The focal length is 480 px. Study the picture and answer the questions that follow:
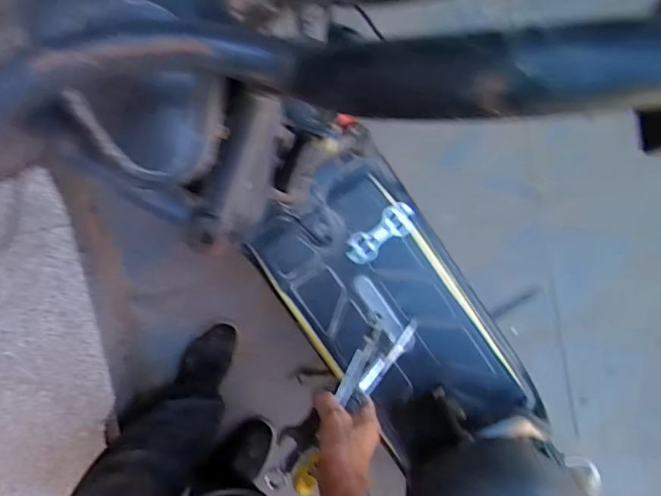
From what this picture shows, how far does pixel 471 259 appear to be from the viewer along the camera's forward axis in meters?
1.355

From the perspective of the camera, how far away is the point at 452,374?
856mm

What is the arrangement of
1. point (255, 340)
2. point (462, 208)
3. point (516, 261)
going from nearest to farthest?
point (255, 340) < point (516, 261) < point (462, 208)

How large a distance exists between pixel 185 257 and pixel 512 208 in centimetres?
82.7

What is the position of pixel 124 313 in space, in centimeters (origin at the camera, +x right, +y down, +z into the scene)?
(-43.9, 14.0, 102.4)

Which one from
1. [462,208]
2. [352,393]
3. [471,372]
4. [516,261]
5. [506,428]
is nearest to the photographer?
[352,393]

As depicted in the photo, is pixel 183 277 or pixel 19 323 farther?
pixel 183 277

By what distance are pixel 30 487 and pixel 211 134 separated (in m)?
0.962

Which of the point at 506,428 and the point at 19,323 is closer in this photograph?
the point at 506,428

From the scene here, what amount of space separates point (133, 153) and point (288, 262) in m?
0.532

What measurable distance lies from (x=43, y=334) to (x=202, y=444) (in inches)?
14.52

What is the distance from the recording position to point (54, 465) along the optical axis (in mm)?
900

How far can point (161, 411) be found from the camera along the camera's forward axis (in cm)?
94.0

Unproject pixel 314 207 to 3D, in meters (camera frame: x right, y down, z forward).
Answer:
(-0.026, -0.065, 0.774)

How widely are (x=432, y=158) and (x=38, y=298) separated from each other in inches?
44.12

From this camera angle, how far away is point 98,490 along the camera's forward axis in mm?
625

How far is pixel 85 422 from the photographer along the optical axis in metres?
0.895

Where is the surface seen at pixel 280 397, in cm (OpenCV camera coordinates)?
(-11.1, 33.2, 106.9)

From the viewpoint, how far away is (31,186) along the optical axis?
838 millimetres

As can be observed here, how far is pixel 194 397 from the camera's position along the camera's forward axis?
39.53 inches

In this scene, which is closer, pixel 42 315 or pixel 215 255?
pixel 42 315

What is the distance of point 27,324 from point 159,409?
0.942ft

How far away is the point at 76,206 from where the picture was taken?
96.1 centimetres
